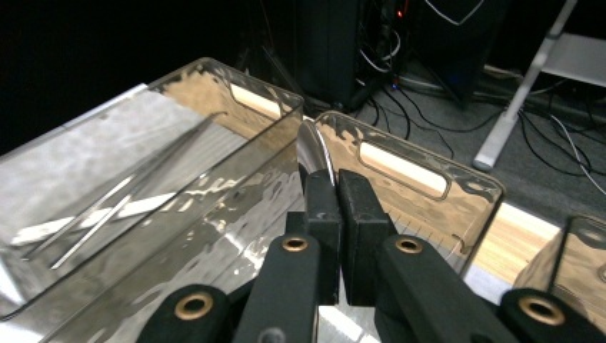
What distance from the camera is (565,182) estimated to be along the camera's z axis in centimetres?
114.7

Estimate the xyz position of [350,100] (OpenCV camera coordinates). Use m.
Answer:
(0.219, -0.322, 1.415)

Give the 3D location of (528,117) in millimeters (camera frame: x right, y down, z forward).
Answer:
(1014, -241, 1388)

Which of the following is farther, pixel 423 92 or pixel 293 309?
pixel 423 92

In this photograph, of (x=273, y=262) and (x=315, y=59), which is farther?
(x=315, y=59)

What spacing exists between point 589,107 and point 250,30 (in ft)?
4.964

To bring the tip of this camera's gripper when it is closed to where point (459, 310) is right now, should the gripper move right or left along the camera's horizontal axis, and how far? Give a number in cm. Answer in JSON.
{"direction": "right", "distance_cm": 1.7}

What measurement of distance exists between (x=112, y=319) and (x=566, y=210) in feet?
4.448

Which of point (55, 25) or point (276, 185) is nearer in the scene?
point (276, 185)

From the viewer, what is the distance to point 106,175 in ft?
1.084

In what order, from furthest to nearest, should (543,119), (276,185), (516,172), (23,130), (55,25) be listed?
(543,119) → (516,172) → (55,25) → (23,130) → (276,185)

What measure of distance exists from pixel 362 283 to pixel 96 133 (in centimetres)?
32.0

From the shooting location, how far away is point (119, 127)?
319 millimetres

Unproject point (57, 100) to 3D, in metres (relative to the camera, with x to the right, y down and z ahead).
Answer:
(-0.387, -0.112, 0.488)

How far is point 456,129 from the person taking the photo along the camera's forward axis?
136.6 cm

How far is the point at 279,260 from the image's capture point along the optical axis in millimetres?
63

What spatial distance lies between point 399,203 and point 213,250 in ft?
0.552

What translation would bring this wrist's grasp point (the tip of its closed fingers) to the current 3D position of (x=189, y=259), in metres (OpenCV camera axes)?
(-0.091, 0.057, 0.111)

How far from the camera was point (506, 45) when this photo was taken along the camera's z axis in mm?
1483

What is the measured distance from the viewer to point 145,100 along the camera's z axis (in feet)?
1.073

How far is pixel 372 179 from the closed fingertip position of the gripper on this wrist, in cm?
19.2

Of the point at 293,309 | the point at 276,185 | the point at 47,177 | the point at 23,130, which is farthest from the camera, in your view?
the point at 23,130

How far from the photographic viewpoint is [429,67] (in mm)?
1510

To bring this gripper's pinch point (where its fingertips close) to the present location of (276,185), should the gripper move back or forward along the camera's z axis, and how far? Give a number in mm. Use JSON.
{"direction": "forward", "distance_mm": 155}

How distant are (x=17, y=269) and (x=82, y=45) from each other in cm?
42.5

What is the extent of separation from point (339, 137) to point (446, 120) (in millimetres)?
1292

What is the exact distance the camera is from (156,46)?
72.3 centimetres
